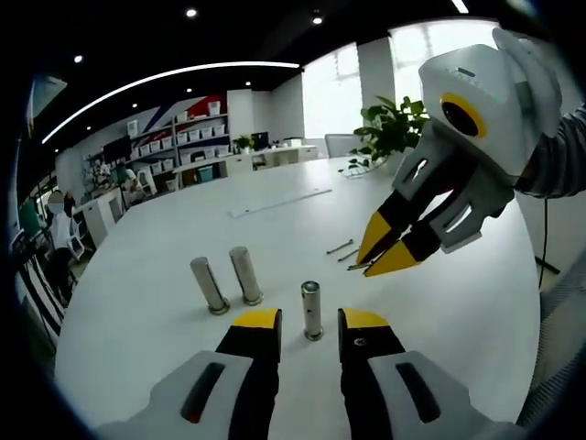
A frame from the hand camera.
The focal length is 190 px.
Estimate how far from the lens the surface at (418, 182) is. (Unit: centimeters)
Around 12.0 cm.
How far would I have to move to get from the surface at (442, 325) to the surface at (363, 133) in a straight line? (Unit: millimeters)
Straight line: 767 mm.
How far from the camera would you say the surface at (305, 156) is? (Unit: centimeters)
Roughly 331.4 cm from the viewpoint.
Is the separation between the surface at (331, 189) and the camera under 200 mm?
No
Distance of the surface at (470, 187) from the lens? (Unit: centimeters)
9.1 cm or so.
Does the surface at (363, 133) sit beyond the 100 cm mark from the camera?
No
